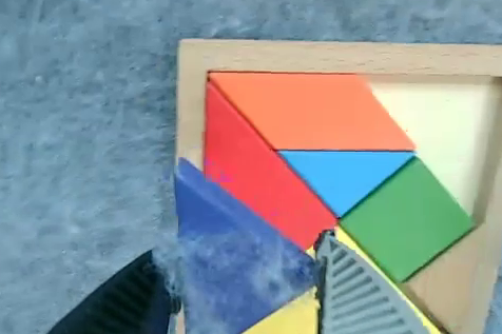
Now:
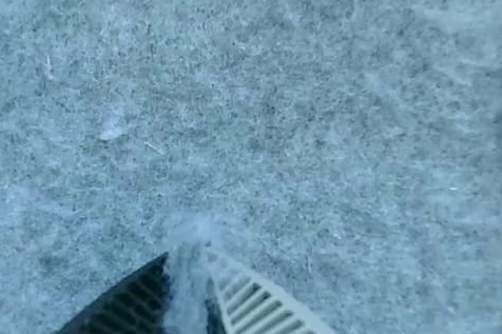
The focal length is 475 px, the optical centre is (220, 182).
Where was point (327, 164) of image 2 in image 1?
out of view
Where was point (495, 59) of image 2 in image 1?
hidden
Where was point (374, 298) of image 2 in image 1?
out of view
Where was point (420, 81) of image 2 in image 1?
hidden
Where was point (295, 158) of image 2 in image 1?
out of view
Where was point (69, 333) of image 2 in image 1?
on the gripper
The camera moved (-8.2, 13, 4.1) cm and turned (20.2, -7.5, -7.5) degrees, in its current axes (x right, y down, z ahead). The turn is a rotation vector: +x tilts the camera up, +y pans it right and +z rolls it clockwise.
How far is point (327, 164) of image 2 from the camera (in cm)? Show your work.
In image 1: out of view, so can't triangulate
Estimated depth ~ 12.6 cm
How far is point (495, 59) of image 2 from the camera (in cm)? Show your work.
In image 1: hidden, so can't triangulate
Estimated depth ~ 12.2 cm
